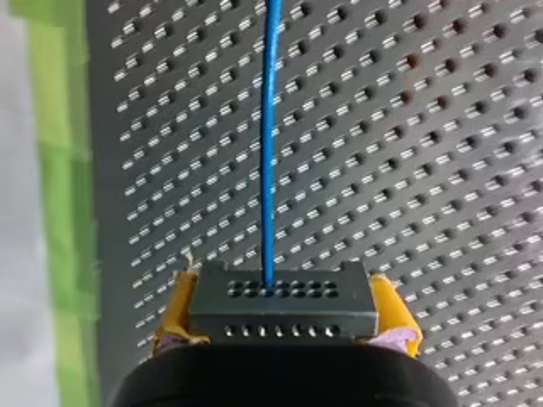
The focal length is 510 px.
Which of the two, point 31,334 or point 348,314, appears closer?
point 348,314

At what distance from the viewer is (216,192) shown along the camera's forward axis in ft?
1.12

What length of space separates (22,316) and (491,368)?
381 millimetres

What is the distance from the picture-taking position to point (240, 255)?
35.9 centimetres

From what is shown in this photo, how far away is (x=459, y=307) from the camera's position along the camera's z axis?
0.33m

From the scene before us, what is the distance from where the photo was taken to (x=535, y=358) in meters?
0.34

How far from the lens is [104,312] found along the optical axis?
41.7cm

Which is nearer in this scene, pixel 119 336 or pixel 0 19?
pixel 0 19

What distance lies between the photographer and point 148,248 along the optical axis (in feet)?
1.23

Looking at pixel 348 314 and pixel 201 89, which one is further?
pixel 201 89

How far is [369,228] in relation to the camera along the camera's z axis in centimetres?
32.5

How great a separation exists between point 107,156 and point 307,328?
27.9 centimetres

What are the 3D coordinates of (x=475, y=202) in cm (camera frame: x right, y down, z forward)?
(12.1, 0.0, 30.2)

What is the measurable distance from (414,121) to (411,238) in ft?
0.25

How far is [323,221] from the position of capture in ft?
1.09

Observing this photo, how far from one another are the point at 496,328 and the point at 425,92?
0.544ft

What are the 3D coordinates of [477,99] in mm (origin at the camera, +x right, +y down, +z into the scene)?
(111, -56, 277)
